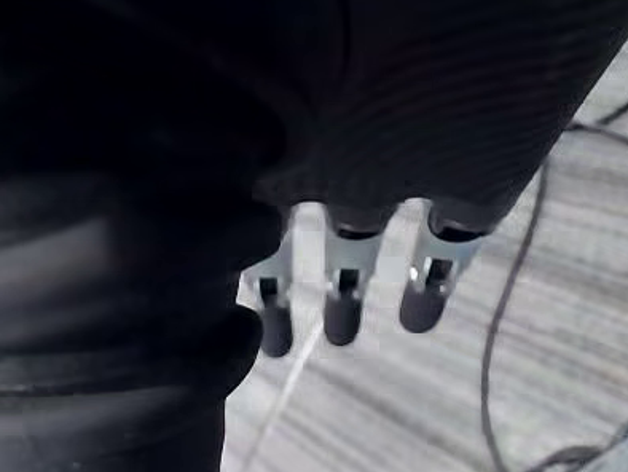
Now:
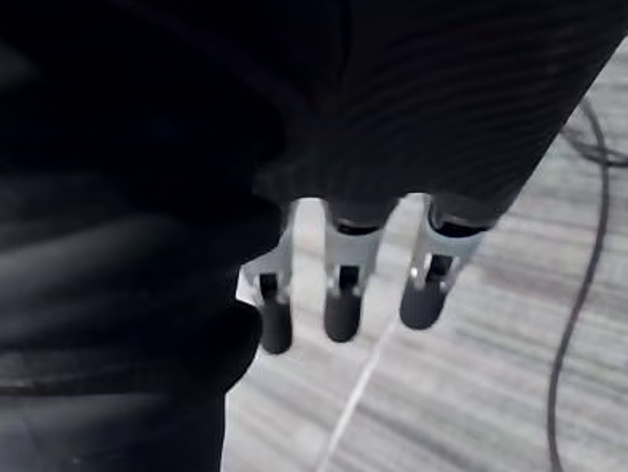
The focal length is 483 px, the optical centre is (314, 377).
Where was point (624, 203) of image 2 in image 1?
[564, 169]
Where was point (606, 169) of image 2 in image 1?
hidden
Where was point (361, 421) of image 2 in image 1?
[309, 379]
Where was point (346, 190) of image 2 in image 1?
on the gripper
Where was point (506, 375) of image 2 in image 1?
[445, 336]
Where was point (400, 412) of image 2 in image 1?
[345, 370]
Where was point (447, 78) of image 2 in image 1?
on the gripper
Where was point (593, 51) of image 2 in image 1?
on the gripper
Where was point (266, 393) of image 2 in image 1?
hidden
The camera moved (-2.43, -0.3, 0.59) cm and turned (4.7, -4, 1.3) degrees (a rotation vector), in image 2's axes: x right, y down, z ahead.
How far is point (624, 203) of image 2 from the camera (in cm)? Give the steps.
Same point in image 1: (564, 169)
Lens distortion: small
Corrected for the turn = (564, 169) rotated by (-4.7, 4, -1.3) degrees = (595, 202)
Shift in x = 595 - 624 = -29 px
Pixels from centre = 595 - 314 = 281 px
Depth = (focal length * move right - pixels from centre * move ahead) / shift = (483 * (-2.43) - 281 * 0.59) / (-29) = (-1173.69 - 165.79) / (-29) = -1339.48 / (-29) = 46.2 cm
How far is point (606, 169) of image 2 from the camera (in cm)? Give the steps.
Same point in image 1: hidden, so can't triangulate
Depth by eye ~ 47.4 cm
